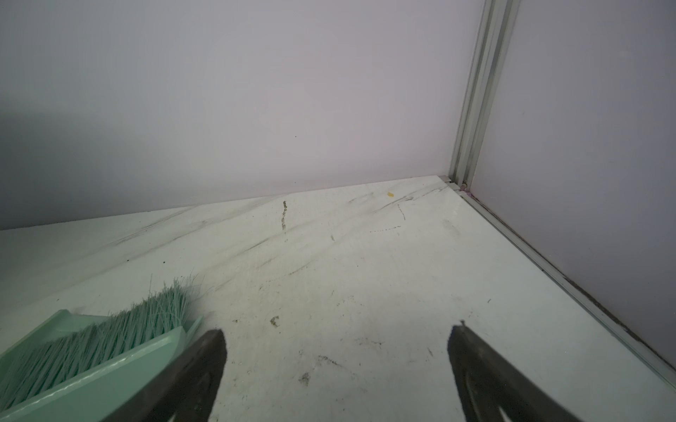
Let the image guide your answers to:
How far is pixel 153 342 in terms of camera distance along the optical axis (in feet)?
0.621

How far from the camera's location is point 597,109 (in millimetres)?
250

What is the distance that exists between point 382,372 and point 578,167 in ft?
1.003

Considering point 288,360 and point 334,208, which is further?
point 334,208

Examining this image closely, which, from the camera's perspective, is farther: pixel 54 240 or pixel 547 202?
pixel 54 240

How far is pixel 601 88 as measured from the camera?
245 mm

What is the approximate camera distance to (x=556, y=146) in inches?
11.57

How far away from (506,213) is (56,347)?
0.553 metres

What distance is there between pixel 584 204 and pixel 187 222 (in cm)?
51.0

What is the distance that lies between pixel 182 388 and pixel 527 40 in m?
0.464

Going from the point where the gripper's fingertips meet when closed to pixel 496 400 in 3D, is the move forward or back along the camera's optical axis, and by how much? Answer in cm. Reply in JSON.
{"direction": "back", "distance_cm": 2.5}

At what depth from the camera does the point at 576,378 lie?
0.568 ft

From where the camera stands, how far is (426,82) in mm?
384

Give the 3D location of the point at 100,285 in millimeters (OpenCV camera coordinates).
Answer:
(-262, 85, 266)

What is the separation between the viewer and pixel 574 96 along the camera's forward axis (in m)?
0.269

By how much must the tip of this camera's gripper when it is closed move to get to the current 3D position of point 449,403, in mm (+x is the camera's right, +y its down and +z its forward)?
(82, 80, 71)

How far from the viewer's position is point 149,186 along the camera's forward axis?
39.5 centimetres

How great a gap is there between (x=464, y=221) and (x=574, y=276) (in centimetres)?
13.5

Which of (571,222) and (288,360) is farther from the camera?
(571,222)

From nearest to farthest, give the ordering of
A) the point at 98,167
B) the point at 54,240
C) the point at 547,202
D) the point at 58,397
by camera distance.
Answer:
the point at 58,397, the point at 547,202, the point at 54,240, the point at 98,167

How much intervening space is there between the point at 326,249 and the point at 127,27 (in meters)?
0.363

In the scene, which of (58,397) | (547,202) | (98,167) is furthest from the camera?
(98,167)

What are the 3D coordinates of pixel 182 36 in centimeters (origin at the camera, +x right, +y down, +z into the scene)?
(-19.9, -20.6, 31.2)

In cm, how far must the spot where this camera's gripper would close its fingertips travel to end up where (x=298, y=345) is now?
12.8

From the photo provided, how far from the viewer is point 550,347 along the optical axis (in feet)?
0.626

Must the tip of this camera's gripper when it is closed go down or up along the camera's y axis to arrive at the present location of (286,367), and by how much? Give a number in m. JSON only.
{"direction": "down", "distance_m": 0.072}

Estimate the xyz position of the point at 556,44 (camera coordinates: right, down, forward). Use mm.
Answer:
(265, -177, 282)
